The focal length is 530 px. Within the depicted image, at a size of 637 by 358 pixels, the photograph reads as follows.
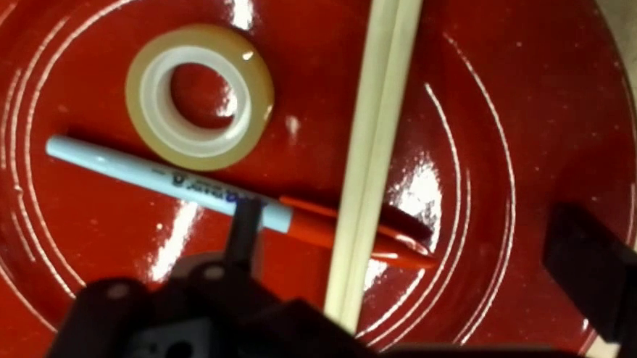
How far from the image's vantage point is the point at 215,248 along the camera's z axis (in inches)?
7.92

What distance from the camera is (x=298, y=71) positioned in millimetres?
168

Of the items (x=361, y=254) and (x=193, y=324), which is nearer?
(x=193, y=324)

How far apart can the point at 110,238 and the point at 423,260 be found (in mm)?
119

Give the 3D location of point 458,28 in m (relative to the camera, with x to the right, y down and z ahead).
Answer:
(0.040, -0.043, 0.151)

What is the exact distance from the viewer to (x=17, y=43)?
0.167m

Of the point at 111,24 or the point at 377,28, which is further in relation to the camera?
the point at 111,24

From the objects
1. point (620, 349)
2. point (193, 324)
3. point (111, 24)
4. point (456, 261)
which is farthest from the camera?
point (456, 261)

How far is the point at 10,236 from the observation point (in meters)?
0.202

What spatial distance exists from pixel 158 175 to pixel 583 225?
13.1 centimetres

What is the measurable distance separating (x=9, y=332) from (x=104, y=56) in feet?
0.399

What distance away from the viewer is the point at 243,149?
0.172 meters

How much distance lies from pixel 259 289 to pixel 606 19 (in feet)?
0.421

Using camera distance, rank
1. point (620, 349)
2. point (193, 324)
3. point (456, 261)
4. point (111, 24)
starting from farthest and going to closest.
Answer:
point (456, 261), point (111, 24), point (193, 324), point (620, 349)

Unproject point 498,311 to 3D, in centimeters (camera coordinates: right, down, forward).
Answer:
(6.3, 4.6, 18.8)

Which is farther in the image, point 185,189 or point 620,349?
point 185,189

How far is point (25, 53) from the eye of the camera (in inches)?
6.72

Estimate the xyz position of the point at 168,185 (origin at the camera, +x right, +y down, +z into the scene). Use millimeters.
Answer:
(-51, 2, 181)

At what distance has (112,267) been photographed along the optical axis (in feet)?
0.695

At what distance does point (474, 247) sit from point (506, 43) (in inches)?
2.78

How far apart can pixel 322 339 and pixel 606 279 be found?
0.270 ft

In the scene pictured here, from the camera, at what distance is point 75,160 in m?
0.181

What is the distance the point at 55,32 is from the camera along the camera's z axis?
16.8cm
